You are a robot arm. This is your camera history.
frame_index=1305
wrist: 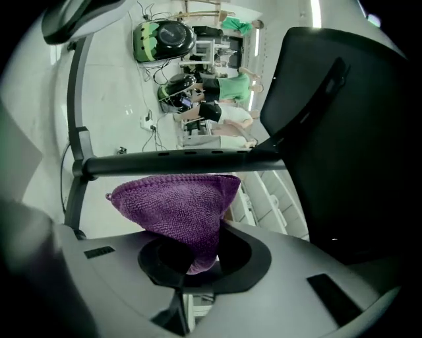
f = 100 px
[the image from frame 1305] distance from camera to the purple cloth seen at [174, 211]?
65 mm.
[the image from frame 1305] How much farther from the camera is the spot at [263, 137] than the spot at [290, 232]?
2458 mm.
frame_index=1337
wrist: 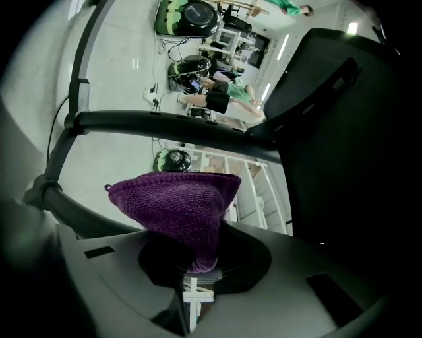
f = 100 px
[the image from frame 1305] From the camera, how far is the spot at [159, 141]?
1027 mm.
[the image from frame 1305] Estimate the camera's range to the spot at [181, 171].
186 mm.
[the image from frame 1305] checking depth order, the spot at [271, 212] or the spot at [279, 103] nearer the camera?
The spot at [279, 103].
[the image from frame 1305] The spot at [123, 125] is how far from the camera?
457 mm.
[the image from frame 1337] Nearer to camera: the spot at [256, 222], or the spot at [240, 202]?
The spot at [256, 222].
